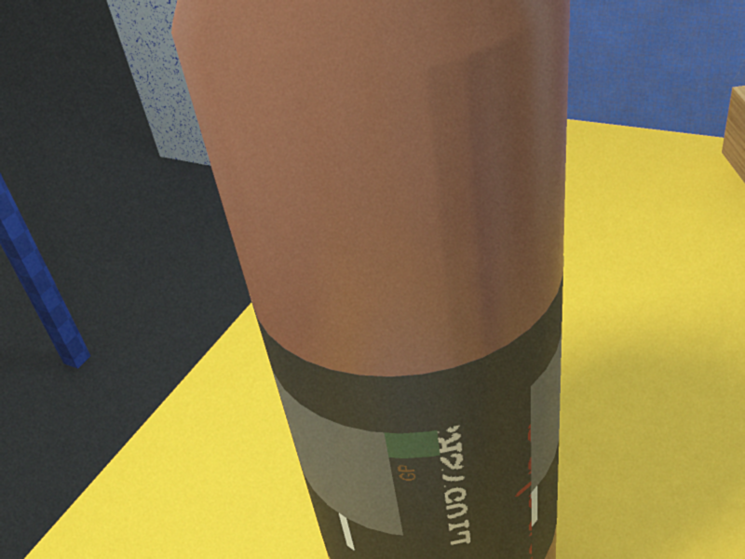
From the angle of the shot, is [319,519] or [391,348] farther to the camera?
[319,519]

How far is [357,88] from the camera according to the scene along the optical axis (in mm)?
145

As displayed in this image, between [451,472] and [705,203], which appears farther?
[705,203]

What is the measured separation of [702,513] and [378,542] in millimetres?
156

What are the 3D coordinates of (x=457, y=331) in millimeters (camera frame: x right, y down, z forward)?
(20, 12, 186)

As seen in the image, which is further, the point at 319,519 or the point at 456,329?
the point at 319,519

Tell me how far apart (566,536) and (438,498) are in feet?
0.414

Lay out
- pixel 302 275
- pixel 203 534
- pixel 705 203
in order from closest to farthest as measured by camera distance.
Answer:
pixel 302 275
pixel 203 534
pixel 705 203

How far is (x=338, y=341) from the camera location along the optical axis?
18.9 cm

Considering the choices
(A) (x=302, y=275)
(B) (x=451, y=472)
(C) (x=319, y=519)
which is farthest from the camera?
(C) (x=319, y=519)

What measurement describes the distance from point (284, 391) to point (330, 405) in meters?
0.022

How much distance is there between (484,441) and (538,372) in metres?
0.023

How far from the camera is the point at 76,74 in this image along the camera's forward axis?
2.851 m

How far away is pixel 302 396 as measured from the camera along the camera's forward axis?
0.215 meters

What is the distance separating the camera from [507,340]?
195mm

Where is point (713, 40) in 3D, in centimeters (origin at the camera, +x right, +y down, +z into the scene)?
(31.1, -21.7, 72.8)

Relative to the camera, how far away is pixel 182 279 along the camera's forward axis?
182.9cm

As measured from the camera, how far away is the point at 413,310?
17.9 centimetres

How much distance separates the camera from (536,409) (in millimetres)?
221

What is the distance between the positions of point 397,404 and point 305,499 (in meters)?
0.174

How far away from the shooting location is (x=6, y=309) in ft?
5.991

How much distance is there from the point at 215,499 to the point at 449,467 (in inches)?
7.08

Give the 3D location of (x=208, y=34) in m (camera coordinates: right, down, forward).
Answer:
(-0.032, -0.048, 0.155)
